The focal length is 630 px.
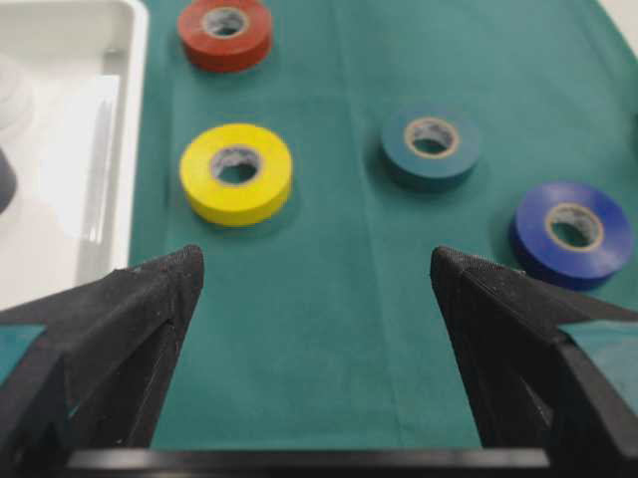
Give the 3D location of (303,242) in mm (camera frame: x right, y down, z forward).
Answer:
(-4, 6, 421)

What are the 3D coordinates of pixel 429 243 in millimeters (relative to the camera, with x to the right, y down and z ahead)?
(80, 7, 422)

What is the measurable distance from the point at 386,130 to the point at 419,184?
0.047m

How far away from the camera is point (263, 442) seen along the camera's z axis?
351 millimetres

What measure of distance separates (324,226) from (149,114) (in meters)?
0.166

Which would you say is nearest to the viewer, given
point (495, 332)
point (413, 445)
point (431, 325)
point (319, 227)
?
point (495, 332)

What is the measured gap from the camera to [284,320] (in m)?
0.391

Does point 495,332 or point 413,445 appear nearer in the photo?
point 495,332

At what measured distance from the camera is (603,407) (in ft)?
0.288

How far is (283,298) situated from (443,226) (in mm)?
120

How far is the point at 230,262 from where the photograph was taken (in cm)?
41.2

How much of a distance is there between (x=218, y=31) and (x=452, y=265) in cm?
43.1

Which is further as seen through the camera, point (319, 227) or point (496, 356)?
point (319, 227)

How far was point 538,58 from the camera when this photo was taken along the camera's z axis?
521 millimetres

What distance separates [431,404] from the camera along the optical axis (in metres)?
0.364

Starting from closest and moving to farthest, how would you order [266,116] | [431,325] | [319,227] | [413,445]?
[413,445]
[431,325]
[319,227]
[266,116]

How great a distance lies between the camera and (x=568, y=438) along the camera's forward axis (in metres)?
0.095

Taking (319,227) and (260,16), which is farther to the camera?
(260,16)

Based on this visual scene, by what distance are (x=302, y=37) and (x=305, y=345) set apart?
0.901 feet

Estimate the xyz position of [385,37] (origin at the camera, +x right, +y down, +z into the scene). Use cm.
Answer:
(6.4, -16.5, 53.1)

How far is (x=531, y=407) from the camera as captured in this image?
0.125 meters

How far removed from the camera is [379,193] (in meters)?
0.443

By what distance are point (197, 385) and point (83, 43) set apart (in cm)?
30.2
